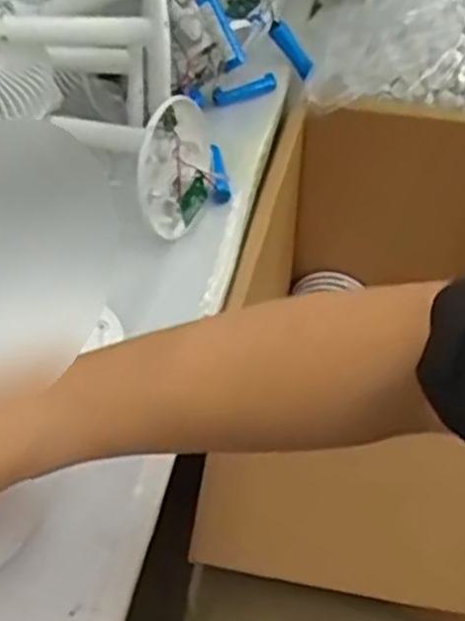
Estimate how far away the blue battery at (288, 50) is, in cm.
81.9
